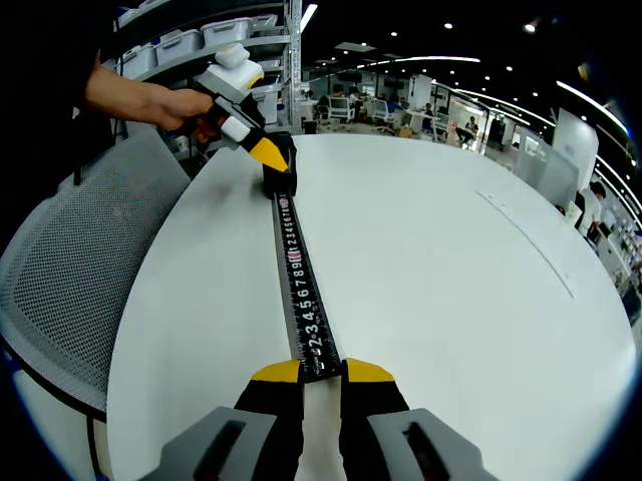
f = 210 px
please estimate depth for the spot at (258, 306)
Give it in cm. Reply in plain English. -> The spot at (258, 306) lies at roughly 16.1 centimeters from the camera.
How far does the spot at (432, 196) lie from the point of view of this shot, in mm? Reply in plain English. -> Seen from the camera, the spot at (432, 196) lies at a depth of 307 millimeters.
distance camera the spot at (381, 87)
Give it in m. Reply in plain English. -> Looking through the camera, the spot at (381, 87) is about 4.175 meters away.
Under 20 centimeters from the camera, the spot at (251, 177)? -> No
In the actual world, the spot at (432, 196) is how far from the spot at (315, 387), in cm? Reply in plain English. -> A string stretched from the spot at (432, 196) to the spot at (315, 387) would measure 31.9 centimeters.
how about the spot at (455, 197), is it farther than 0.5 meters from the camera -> No
